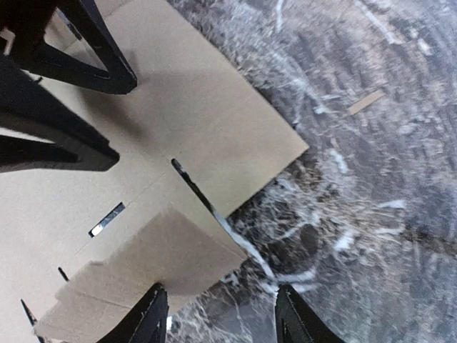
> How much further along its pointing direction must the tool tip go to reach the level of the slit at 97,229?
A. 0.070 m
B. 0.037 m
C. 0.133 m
B
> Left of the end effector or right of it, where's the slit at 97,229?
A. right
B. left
B
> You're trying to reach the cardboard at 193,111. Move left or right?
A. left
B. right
A
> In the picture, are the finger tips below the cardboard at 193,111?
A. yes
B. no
A
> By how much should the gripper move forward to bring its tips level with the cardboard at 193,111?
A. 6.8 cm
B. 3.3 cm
A
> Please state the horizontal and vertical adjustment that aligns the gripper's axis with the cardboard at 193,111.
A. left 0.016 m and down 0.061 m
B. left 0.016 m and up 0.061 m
B
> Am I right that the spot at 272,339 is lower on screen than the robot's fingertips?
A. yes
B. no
A
